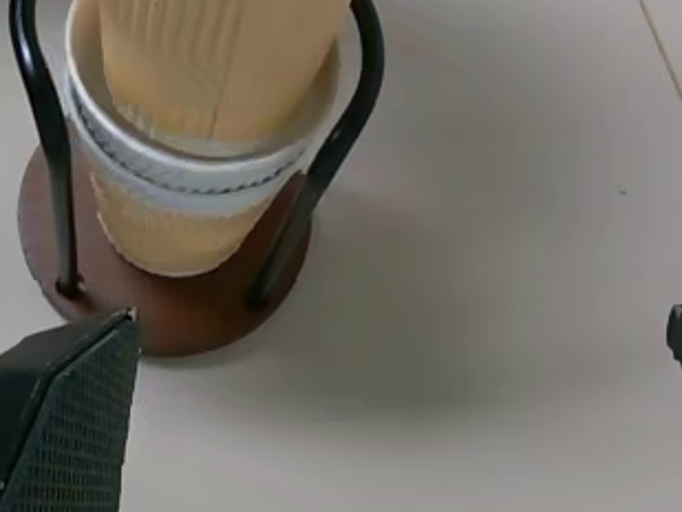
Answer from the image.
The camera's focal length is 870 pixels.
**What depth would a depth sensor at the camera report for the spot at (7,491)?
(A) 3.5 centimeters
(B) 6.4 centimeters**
B

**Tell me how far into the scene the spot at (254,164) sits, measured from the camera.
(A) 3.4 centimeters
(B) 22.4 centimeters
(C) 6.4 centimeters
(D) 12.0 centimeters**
B

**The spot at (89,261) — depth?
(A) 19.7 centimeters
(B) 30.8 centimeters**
B

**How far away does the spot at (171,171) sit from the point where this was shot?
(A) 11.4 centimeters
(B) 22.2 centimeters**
B

